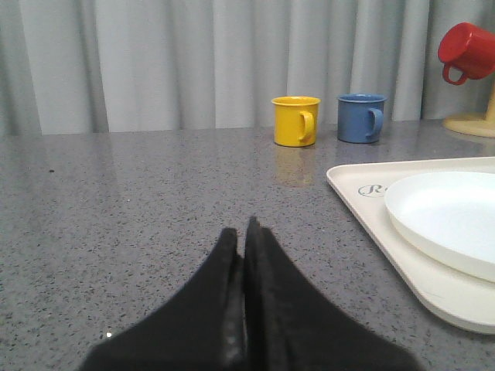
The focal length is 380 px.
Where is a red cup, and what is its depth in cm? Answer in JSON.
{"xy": [466, 49], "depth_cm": 59.1}
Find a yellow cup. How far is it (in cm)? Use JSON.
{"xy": [296, 112], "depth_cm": 56.9}
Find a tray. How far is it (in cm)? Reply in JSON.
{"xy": [461, 297], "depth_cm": 24.7}
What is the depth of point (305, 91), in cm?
71.8
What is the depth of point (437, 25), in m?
0.708
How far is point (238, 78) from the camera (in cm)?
70.0
